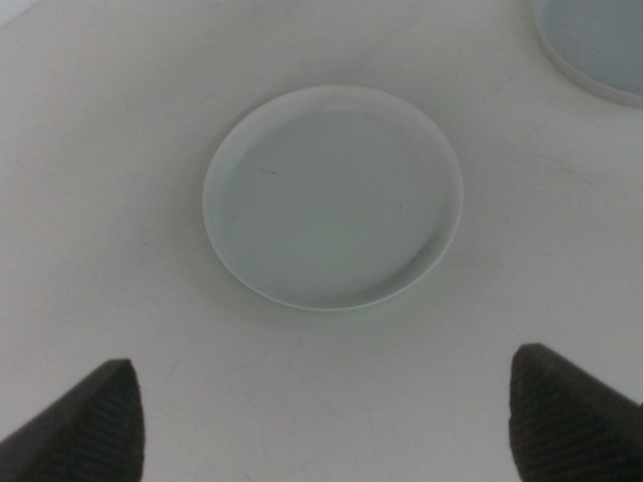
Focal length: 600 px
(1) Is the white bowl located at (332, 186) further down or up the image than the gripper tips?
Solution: Up
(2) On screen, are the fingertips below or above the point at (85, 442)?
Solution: Above
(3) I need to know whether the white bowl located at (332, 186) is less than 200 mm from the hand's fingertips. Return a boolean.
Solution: False
